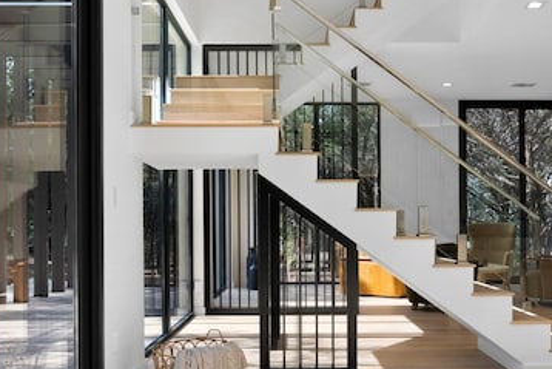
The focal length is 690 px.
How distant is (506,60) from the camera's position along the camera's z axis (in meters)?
9.07

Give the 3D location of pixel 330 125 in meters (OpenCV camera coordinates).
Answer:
(0.46, -0.49, 5.73)

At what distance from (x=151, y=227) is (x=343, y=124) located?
193 centimetres

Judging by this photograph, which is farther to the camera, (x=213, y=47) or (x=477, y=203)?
(x=213, y=47)

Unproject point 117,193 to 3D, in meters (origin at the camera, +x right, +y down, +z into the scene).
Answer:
(-1.06, 0.07, 4.73)

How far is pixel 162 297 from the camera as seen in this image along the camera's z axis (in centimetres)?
668

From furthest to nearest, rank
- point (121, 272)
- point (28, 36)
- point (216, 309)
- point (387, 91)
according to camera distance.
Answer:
point (216, 309)
point (387, 91)
point (121, 272)
point (28, 36)

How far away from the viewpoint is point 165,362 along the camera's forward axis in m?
4.44

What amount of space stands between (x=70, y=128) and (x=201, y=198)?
429 cm

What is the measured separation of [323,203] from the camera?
5.17 meters

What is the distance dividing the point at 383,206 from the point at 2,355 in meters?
3.05

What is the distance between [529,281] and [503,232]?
107 centimetres

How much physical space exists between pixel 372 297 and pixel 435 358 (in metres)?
4.68

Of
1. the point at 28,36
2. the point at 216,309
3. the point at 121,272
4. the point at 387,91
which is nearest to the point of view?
the point at 28,36

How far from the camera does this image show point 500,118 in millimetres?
11968

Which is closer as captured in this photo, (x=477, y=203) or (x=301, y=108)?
(x=301, y=108)

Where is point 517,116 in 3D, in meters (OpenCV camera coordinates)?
(4.27, -1.20, 11.92)

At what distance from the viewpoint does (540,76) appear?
9941mm

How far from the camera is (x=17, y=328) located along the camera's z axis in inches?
131

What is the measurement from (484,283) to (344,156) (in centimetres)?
155

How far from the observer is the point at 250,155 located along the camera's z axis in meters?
5.18

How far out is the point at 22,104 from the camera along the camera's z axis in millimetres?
3482

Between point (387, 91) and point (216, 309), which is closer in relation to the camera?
point (387, 91)
